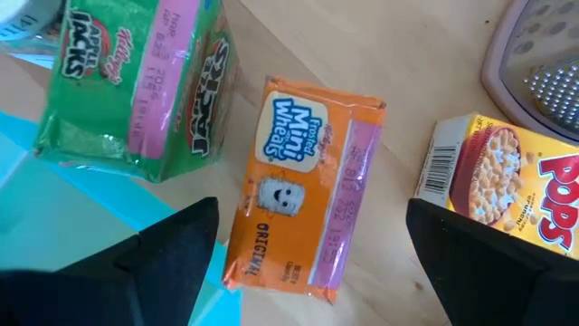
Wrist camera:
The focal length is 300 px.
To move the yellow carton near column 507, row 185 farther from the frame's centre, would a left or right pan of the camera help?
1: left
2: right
1
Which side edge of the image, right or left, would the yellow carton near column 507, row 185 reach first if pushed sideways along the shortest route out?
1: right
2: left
1
